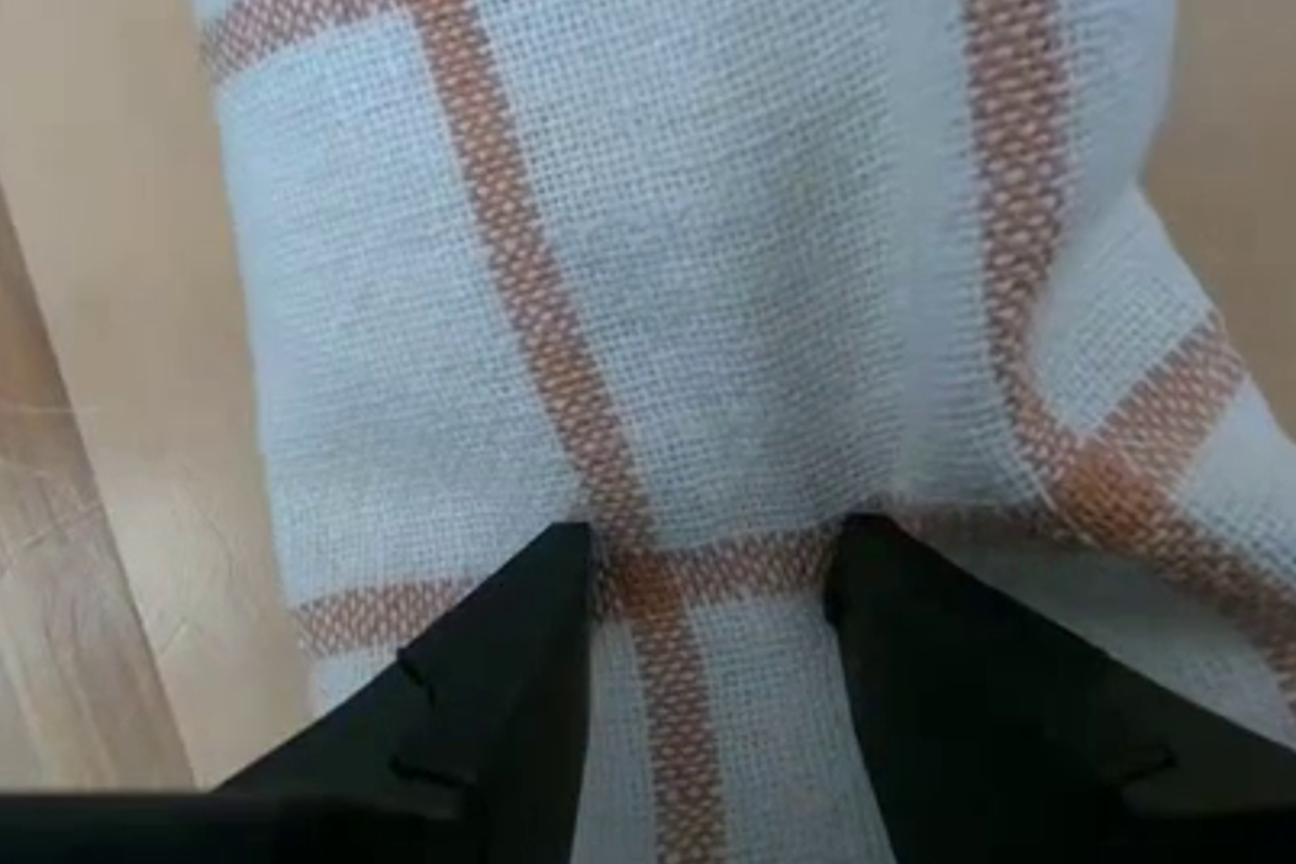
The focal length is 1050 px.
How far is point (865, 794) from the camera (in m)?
0.111
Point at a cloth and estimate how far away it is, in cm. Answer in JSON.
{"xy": [685, 75], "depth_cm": 10.5}
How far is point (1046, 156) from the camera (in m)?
0.092
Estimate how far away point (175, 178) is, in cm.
14.1
